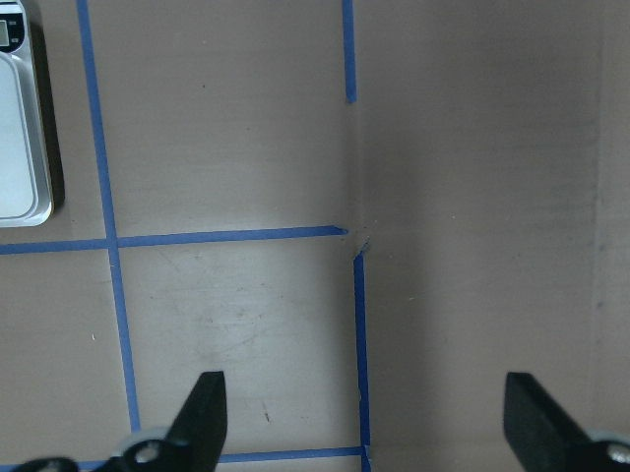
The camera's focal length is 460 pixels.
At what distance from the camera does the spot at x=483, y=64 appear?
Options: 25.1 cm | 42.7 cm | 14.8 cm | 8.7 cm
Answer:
42.7 cm
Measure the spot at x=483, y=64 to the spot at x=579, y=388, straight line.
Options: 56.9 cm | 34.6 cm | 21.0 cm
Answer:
34.6 cm
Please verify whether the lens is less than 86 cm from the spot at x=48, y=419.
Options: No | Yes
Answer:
Yes
